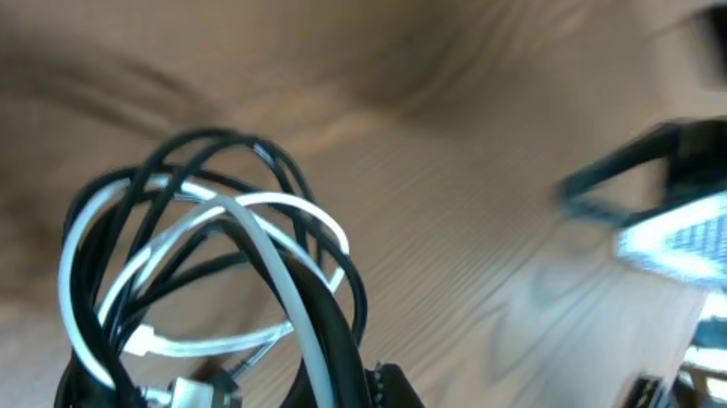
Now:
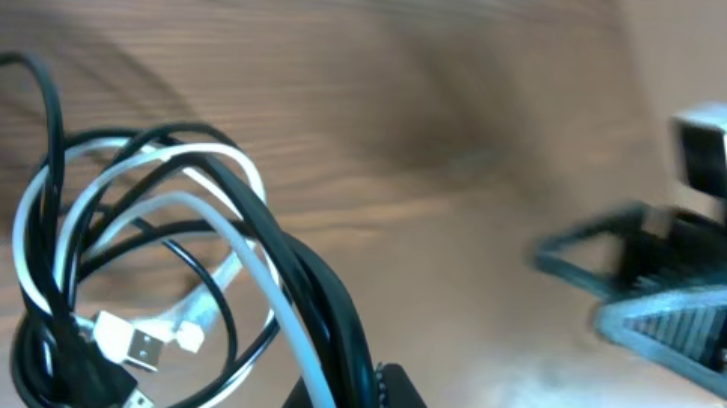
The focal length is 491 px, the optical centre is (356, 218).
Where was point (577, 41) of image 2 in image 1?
out of view
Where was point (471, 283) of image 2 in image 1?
[435, 208]
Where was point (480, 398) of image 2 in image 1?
[463, 340]
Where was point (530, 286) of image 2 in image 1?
[506, 196]
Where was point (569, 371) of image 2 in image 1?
[560, 281]
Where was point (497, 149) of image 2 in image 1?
[446, 33]
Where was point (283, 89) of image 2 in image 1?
out of view
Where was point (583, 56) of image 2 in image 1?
out of view
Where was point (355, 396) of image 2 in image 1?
on the gripper
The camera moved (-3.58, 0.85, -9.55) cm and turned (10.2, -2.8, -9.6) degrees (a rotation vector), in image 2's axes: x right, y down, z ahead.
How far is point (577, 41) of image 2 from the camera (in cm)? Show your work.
Match in image 1: out of view, so can't triangulate
Estimated depth ≈ 69.0 cm
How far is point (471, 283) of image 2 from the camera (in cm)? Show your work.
Match in image 1: (435, 208)
Lens distortion: small
With the camera's turn undone = (435, 208) rotated by (-10.2, 2.8, 9.6) degrees = (454, 312)
Parallax in y = 312 − 283 = 29 px
Pixels from centre = 312 − 218 = 94 px
Depth = (focal length × move down − pixels from centre × move ahead) ÷ parallax = (491 × 0.85 − 94 × (-9.55)) ÷ 29 = (417.35 − (-897.7)) ÷ 29 = 1315.05 ÷ 29 = 45.3 cm
